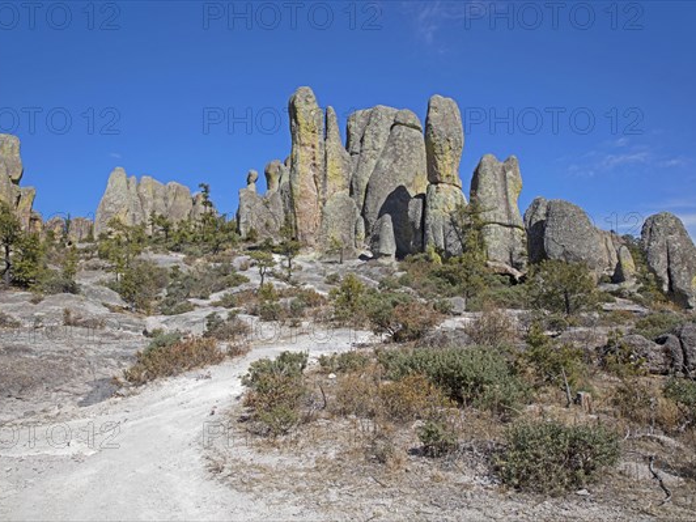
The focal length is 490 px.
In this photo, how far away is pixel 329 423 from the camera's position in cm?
752

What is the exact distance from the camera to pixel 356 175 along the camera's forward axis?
45992 mm

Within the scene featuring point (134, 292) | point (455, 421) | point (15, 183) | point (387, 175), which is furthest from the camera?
point (387, 175)

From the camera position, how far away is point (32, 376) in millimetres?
10201

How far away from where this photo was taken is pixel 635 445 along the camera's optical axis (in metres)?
6.24

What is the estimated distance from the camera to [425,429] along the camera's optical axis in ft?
20.2

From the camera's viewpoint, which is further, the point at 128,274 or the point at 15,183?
the point at 15,183

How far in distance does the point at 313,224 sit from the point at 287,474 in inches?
1412

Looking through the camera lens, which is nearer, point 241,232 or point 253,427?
point 253,427

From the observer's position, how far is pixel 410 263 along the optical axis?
33229 millimetres

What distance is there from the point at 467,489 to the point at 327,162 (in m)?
39.8

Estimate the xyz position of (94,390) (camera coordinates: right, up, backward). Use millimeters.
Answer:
(-5310, -2715, -10102)

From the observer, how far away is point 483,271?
26820 millimetres

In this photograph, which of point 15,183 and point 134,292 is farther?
point 15,183

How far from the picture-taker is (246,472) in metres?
5.84

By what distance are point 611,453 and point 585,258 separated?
2585cm

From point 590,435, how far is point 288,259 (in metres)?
27.1

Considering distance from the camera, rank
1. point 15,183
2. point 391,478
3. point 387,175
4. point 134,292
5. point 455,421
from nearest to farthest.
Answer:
point 391,478
point 455,421
point 134,292
point 15,183
point 387,175

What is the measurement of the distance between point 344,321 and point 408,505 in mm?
12254

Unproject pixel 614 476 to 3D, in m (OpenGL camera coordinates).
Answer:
(2.85, -2.32, -5.37)

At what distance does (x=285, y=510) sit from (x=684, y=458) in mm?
4606

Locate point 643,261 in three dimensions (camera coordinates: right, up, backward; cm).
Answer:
(1559, 0, -2650)

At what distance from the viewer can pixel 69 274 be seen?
23.3 meters
